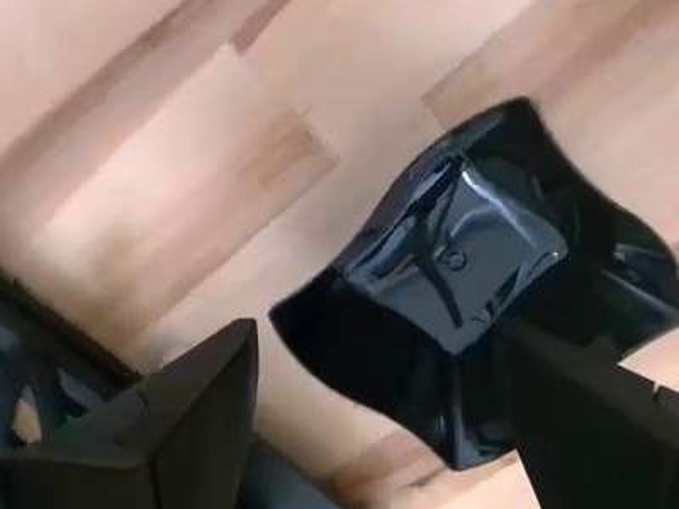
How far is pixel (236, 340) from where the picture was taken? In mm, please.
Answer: 93 mm.
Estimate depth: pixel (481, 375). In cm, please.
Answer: 18.3 cm.
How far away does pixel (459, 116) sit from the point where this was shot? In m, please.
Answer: 0.158 m.
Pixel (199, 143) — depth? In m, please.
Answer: 0.157 m.
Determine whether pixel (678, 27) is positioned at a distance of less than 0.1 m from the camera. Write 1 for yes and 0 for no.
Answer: 0
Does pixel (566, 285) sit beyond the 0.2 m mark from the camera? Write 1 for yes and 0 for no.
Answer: 0
